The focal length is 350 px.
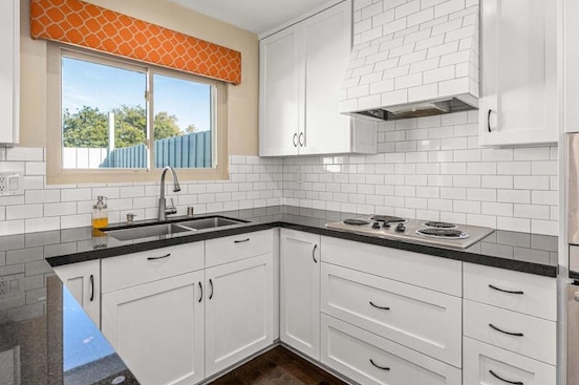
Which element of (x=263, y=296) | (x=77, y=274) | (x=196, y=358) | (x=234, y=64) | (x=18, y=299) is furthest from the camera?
(x=234, y=64)

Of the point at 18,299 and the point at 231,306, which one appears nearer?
the point at 18,299

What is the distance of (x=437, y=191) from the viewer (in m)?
2.28

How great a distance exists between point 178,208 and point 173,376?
1.15 m

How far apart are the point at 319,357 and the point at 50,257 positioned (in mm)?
1618

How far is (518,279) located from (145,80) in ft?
8.31

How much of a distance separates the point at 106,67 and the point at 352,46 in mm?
1645

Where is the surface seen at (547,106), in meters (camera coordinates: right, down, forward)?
(1.17, -0.39, 1.60)

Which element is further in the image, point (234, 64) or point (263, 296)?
point (234, 64)

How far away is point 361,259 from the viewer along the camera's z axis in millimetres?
1972

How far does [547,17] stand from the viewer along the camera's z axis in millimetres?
1609

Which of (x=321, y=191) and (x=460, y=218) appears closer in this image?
(x=460, y=218)

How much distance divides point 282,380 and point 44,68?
7.57ft

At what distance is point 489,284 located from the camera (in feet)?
4.92

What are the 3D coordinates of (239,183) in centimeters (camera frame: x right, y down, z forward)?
(-43, -8, 303)

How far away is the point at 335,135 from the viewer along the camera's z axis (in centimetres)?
248

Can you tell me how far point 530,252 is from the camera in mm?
1528

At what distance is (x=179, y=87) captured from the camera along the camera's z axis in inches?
108

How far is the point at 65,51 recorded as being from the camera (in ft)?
7.12

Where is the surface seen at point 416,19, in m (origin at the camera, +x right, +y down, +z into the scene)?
(0.75, -1.01, 2.08)

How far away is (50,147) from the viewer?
82.5 inches

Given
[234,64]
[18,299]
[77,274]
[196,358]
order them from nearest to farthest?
[18,299]
[77,274]
[196,358]
[234,64]

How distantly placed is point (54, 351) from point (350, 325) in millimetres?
1675
